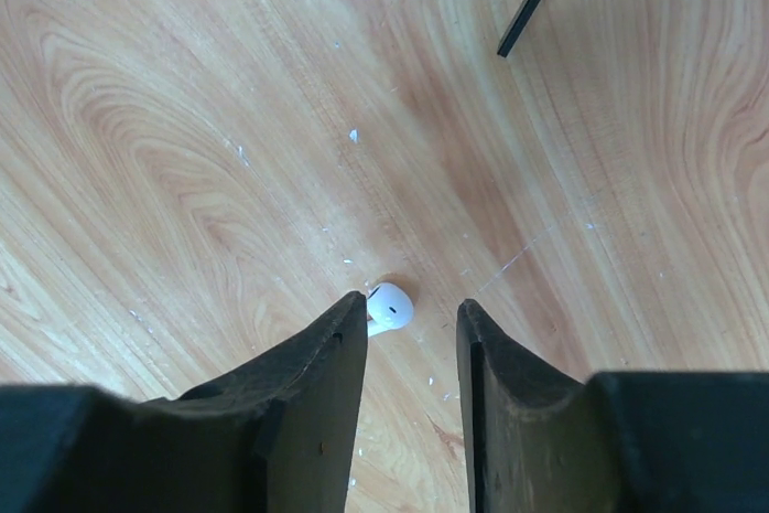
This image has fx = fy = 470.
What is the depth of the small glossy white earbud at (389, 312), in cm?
19.6
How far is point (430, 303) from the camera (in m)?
0.186
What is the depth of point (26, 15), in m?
0.146
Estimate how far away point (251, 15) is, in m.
0.144
